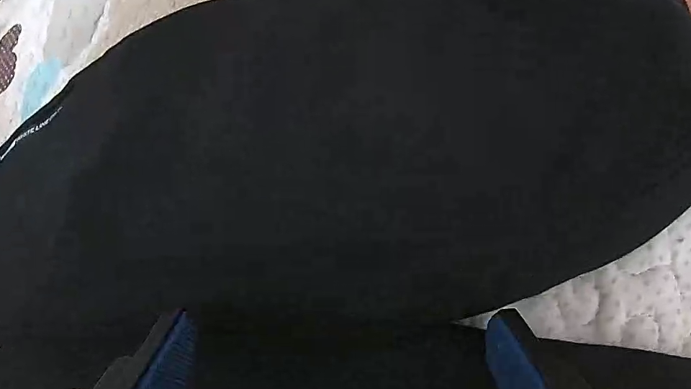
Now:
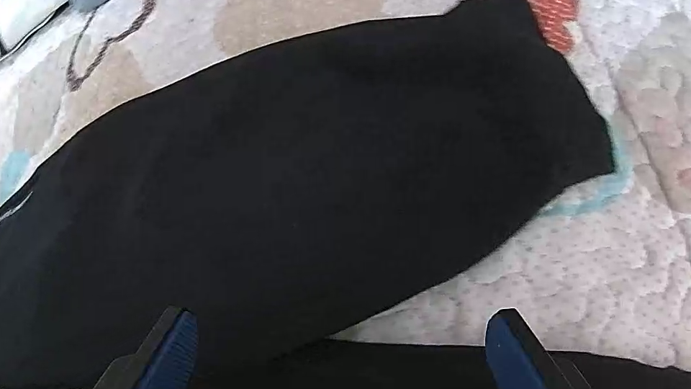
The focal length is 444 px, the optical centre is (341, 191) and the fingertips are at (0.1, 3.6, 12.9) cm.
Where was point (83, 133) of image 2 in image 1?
[130, 41]
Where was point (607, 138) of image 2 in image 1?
out of view
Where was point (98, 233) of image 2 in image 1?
[139, 166]
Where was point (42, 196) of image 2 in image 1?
[71, 113]
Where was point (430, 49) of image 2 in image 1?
out of view
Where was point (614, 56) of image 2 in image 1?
out of view
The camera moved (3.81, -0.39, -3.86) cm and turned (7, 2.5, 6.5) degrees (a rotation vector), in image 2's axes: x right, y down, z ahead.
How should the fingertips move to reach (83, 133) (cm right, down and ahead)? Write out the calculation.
Match in image 1: (130, 41)
Lens distortion: too large to triangulate
Estimated depth ≈ 25.7 cm
Right of the camera ≈ -17.1 cm
Down from the camera ≈ -3.9 cm
From the fingertips = (right, down, depth) − fingertips = (-17.1, -3.9, 25.7) − (0.1, 3.6, 12.9) = (-17.2, -7.5, 12.8) cm
Would the fingertips close on that exact spot? no
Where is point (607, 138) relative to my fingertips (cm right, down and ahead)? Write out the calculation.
Match in image 1: out of view, so can't triangulate
Estimated depth ≈ 16.3 cm
Right of the camera ≈ 11.3 cm
Down from the camera ≈ -2.3 cm
From the fingertips = (right, down, depth) − fingertips = (11.3, -2.3, 16.3) − (0.1, 3.6, 12.9) = (11.2, -5.9, 3.4) cm
Would the fingertips close on that exact spot? no
